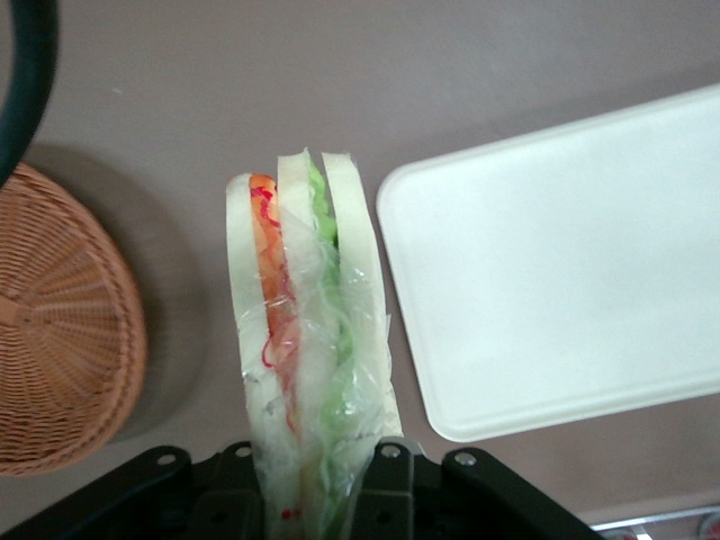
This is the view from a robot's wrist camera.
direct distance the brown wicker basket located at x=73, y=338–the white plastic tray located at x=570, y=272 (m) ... 0.45
